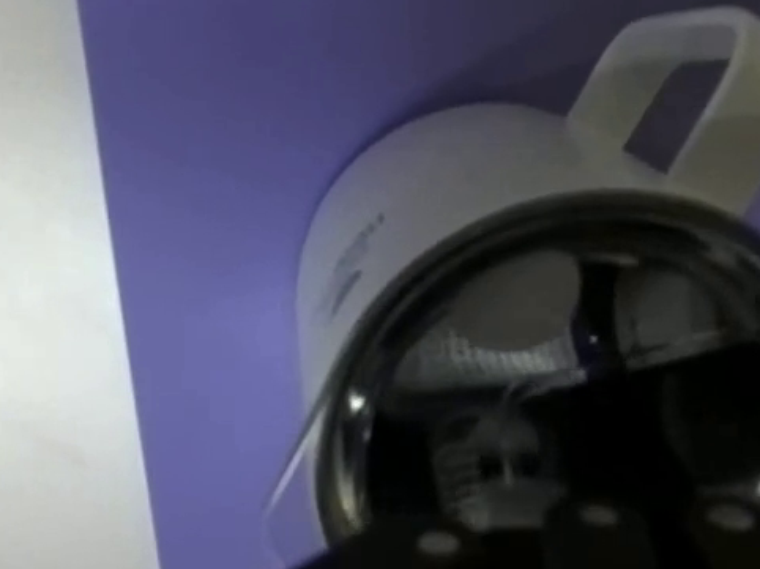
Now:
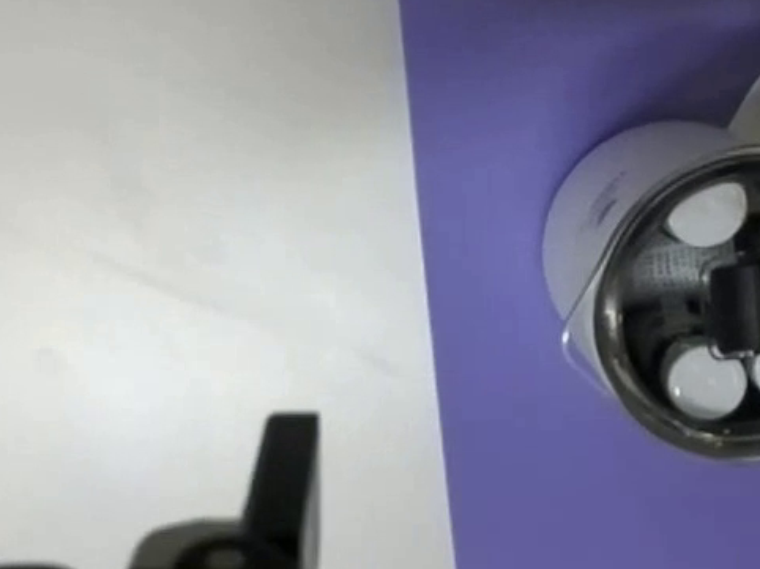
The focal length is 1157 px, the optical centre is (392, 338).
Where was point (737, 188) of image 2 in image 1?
[560, 262]
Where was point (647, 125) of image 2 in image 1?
[454, 110]
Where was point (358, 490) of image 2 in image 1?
out of view
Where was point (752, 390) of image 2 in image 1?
hidden
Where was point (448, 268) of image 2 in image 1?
[163, 316]
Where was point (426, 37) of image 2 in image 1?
out of view
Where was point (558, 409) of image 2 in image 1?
hidden
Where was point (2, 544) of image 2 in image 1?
out of view
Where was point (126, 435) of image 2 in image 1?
out of view
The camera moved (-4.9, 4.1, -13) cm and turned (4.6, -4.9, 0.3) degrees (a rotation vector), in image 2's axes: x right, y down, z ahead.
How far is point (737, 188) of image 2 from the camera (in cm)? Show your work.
Same point in image 1: (560, 262)
Lens distortion: small
With the camera's turn undone = (560, 262) rotated by (-4.6, 4.9, -0.3) degrees = (662, 353)
Parallax in y = 353 - 188 = 165 px
Pixels from centre = 353 - 338 = 15 px
Depth = (focal length · move down - pixels from centre · move ahead) / parallax = (1157 · 4.1 - 15 · (-13)) / 165 = (4743.7 - (-195)) / 165 = 4938.7 / 165 = 29.9 cm
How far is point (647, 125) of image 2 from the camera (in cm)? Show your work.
Same point in image 1: (454, 110)
Lens distortion: small
With the camera's turn undone = (454, 110) rotated by (-4.6, 4.9, -0.3) degrees = (552, 203)
Parallax in x = 552 - 647 = -95 px
Pixels from centre = 552 - 392 = 160 px
Depth = (focal length · move right - pixels from centre · move ahead) / parallax = (1157 · (-4.9) - 160 · (-13)) / (-95) = (-5669.3 - (-2080)) / (-95) = -3589.3 / (-95) = 37.8 cm
